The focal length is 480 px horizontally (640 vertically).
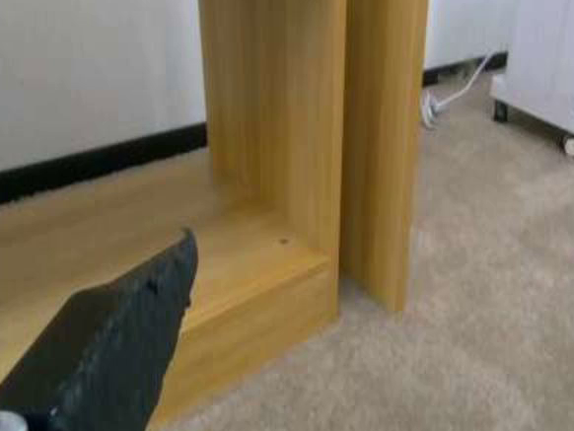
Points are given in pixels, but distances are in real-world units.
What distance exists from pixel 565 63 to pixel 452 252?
2.013ft

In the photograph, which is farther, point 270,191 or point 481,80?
point 481,80

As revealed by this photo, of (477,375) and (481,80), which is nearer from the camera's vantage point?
(477,375)

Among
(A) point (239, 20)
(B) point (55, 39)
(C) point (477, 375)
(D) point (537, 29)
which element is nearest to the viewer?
(C) point (477, 375)

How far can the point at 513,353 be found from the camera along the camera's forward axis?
2.176ft

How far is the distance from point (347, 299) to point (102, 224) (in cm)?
38.6

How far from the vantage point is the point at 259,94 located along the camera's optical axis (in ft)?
2.491

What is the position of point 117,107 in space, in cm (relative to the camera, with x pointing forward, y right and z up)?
(110.5, -35.8, 17.2)

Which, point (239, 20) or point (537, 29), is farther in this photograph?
point (537, 29)

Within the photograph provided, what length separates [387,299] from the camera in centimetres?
74.1

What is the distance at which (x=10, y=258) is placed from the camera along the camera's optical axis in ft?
2.318

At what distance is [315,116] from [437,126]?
82.4 centimetres

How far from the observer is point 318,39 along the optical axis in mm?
609

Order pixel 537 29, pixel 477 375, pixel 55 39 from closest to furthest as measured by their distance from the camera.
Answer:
pixel 477 375, pixel 55 39, pixel 537 29

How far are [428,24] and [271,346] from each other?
1202 mm

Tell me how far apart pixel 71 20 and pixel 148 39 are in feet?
0.481

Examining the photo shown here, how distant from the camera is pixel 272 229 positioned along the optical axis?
75.3cm

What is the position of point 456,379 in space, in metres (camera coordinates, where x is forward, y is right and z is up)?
(0.633, 0.235, -0.170)

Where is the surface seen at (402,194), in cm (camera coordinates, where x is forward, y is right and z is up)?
(67.2, 16.6, 2.3)

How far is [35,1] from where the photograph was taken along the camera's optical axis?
0.972 m

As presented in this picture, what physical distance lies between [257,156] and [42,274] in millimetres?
329

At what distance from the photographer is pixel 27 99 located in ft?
3.319

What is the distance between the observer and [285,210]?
763mm
